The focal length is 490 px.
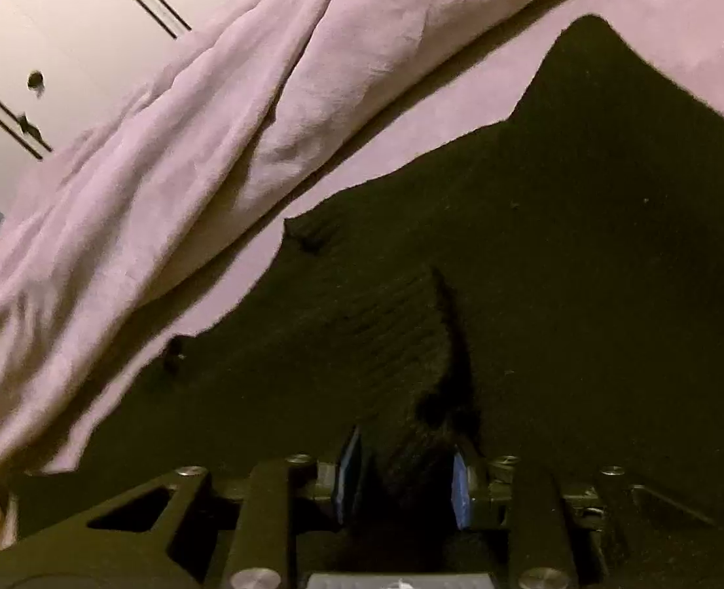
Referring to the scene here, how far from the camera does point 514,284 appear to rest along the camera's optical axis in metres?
0.170

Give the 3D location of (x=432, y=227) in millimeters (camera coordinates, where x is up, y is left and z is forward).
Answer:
(29, -30, 212)

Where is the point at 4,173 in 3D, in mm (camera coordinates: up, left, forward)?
(584, 1675, 1790)

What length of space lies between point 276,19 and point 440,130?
0.745 feet

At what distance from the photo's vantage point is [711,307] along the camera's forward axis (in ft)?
0.381

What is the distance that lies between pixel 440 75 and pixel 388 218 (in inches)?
6.63

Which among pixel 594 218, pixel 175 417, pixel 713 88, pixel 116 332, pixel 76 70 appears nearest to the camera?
pixel 594 218

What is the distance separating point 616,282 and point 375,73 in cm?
27.6

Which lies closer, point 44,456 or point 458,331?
point 458,331

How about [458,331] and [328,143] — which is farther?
[328,143]

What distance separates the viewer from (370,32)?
34.5cm

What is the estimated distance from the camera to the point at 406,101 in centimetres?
37.3

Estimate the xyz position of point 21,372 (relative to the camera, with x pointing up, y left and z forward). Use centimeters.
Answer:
(-7.8, 37.9, 44.3)

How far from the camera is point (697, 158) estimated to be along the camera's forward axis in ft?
0.466

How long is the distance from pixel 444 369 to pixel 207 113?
0.357 meters

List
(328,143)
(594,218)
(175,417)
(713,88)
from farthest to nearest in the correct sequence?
1. (328,143)
2. (175,417)
3. (713,88)
4. (594,218)

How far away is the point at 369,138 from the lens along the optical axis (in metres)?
0.376

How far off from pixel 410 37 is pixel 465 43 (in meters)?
0.047

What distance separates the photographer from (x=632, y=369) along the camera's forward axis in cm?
12.7

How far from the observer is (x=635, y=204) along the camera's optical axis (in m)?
0.154

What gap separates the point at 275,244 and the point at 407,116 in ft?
0.464

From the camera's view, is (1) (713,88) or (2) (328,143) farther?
(2) (328,143)

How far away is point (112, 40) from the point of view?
5.191ft
